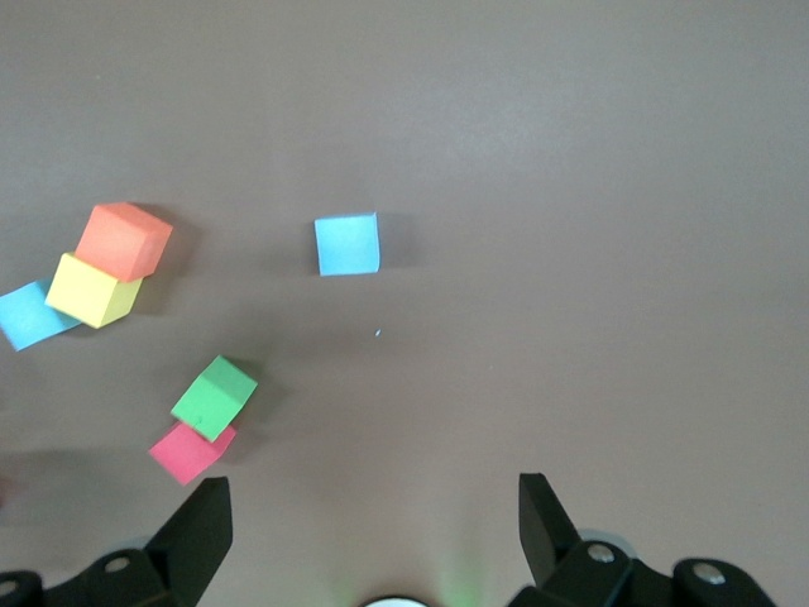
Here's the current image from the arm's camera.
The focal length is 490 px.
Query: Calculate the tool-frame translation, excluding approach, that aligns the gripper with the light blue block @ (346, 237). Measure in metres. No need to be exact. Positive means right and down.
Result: [-0.05, -0.09]
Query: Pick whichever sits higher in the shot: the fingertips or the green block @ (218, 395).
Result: the green block @ (218, 395)
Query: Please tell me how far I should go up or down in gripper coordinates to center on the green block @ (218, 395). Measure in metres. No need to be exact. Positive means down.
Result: 0.08
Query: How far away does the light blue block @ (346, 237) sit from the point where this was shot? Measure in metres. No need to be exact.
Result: 0.51
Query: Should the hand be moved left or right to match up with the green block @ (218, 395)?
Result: left
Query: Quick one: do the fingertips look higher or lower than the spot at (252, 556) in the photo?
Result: higher
